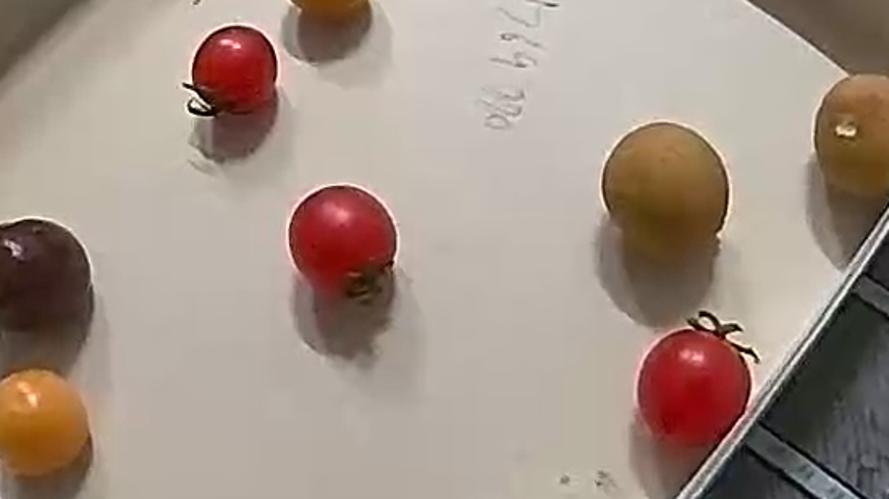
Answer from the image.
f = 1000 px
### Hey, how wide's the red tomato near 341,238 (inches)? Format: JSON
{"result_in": 0.8}

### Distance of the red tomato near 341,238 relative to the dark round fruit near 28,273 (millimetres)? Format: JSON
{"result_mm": 67}

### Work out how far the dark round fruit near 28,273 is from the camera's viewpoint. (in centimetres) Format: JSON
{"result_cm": 19.2}

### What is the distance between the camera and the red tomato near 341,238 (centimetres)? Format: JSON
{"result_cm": 19.4}

